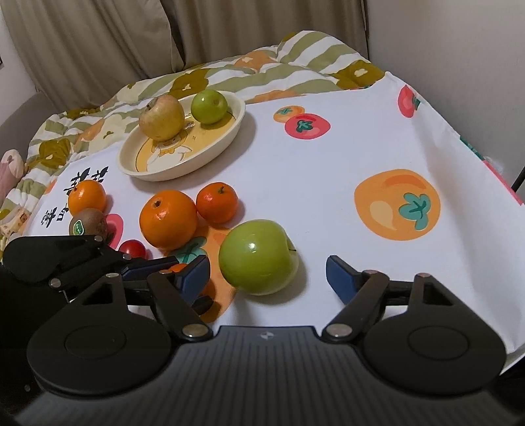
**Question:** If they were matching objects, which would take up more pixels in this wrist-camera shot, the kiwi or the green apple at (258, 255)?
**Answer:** the green apple

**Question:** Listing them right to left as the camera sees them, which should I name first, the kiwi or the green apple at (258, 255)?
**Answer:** the green apple

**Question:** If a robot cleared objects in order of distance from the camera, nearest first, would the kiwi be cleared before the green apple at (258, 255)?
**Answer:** no

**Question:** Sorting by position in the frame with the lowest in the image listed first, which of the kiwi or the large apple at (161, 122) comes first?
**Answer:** the kiwi

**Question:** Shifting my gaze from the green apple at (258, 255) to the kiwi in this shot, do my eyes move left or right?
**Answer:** left

